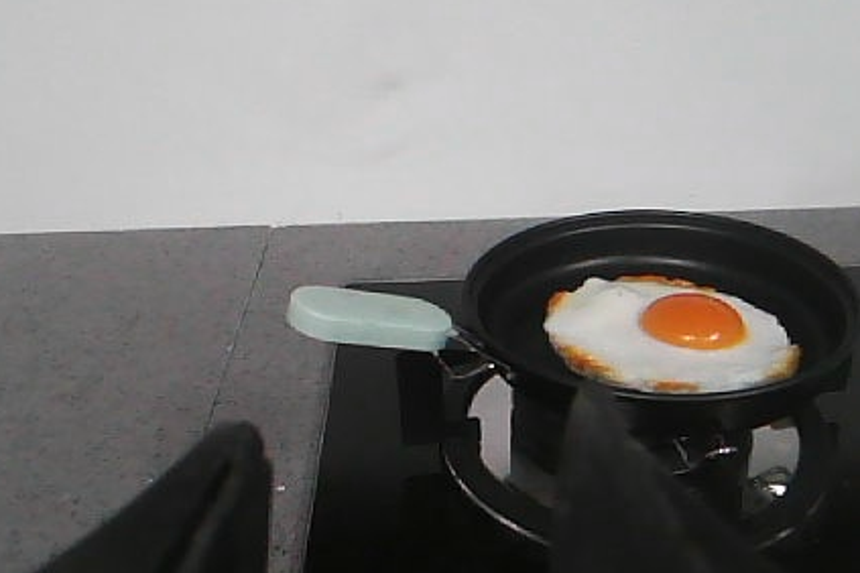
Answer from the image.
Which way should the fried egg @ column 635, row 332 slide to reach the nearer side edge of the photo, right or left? right
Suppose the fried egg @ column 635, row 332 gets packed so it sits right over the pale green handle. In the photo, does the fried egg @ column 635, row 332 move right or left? left
